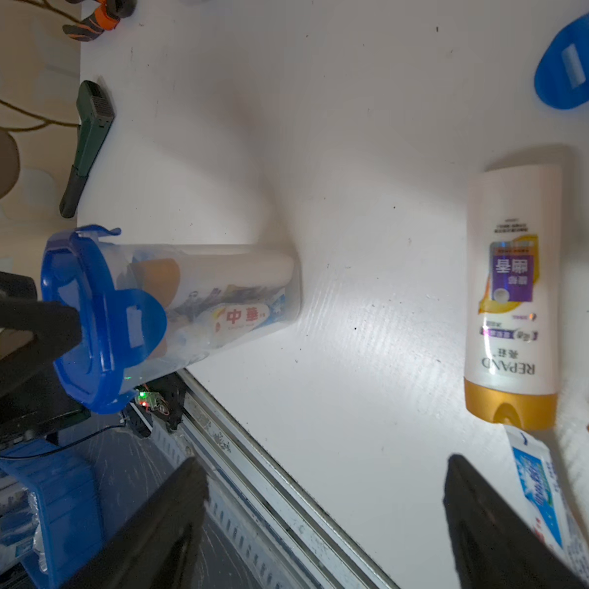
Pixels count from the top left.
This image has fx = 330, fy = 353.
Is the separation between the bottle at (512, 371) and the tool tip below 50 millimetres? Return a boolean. False
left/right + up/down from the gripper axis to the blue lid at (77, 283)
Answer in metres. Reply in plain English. The sideways and vertical offset from the gripper's axis to the blue lid at (77, 283) is 0.111 metres left and 0.023 metres up.
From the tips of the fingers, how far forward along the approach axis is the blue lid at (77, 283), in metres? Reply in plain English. The forward distance from the fingertips along the tool axis to the blue lid at (77, 283) is 0.071 metres.
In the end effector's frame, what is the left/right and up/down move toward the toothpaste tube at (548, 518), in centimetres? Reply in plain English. To line the gripper up with the toothpaste tube at (548, 518) in its own frame, it should move 11.4 centimetres right and 8.2 centimetres down.
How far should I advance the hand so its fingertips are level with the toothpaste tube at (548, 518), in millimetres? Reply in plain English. The along-axis distance from the fingertips to the toothpaste tube at (548, 518) works out to 38 millimetres.
